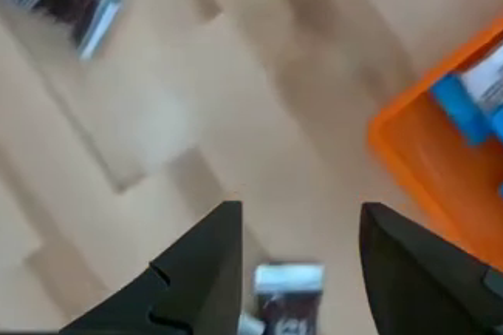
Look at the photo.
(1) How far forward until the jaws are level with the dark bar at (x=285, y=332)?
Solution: 9.1 centimetres
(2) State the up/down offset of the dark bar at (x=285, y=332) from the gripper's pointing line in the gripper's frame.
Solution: 10.6 centimetres down
